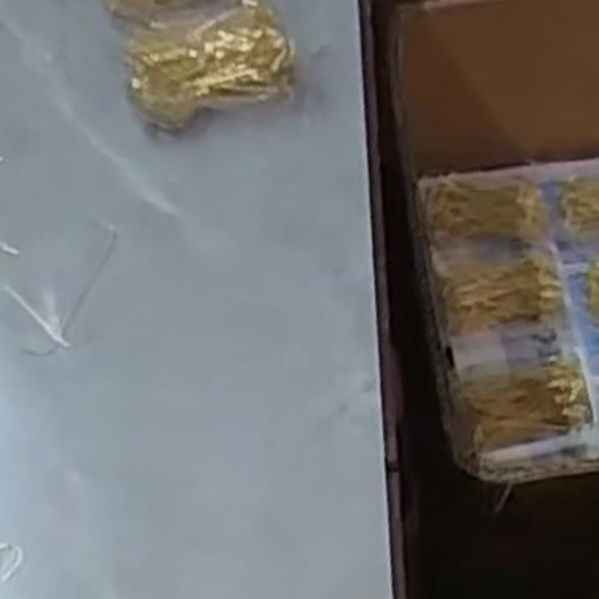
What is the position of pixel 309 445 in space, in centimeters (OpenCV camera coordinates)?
(0.4, 5.4, 43.0)

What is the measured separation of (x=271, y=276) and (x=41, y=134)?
0.423 ft

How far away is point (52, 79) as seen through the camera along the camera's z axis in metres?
0.568

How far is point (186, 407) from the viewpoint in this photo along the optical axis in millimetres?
439

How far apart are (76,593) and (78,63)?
273mm

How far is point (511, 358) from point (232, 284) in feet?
0.834

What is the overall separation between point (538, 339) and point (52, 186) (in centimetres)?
31.0

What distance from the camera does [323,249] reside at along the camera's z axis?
0.494 meters

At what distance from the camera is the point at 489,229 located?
74.9cm

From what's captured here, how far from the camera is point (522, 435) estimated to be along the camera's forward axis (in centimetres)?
64.7

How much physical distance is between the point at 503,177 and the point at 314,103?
0.247m

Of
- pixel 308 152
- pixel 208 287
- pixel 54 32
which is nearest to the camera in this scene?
pixel 208 287

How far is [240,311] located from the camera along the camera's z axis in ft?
1.538

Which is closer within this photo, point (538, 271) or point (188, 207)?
point (188, 207)

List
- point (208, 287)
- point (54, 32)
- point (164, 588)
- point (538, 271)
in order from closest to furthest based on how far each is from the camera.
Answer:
point (164, 588) → point (208, 287) → point (54, 32) → point (538, 271)

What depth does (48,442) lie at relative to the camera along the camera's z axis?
43.6 cm

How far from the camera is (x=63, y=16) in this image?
606 millimetres

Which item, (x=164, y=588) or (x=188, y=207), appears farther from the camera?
(x=188, y=207)

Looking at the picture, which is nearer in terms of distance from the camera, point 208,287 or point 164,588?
point 164,588

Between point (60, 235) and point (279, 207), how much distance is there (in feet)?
0.302

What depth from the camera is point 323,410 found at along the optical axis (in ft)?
1.440

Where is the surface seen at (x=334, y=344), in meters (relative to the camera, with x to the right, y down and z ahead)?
(0.014, 0.018, 0.455)

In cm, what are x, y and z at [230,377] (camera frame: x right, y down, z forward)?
(-2.6, 3.0, 44.7)
